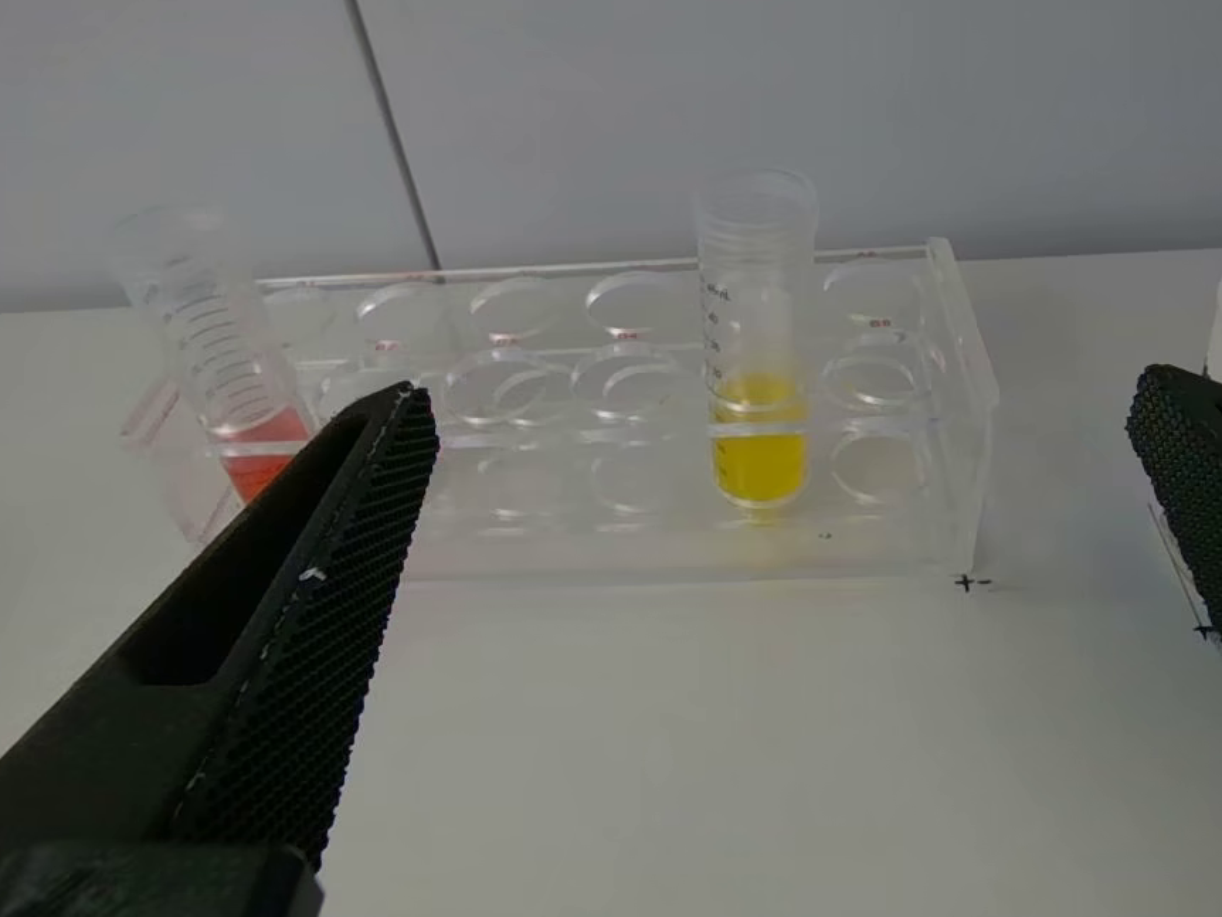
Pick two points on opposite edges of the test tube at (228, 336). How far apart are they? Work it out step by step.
Actual size ≈ 3.0 cm
Edge pixels: (168, 370), (266, 316)
Apparent size = √((266 − 168)² + (370 − 316)²) = 112 px
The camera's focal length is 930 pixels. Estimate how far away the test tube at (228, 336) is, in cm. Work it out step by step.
Distance from the camera = focal length × actual size ÷ apparent size = 930 × 3.0 ÷ 112 = 24.9 cm
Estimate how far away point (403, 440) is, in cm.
11.5
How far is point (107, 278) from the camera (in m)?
0.43
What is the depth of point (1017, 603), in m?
0.28
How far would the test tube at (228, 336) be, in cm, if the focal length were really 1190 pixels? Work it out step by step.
Distance from the camera = focal length × actual size ÷ apparent size = 1190 × 3.0 ÷ 112 = 31.9 cm
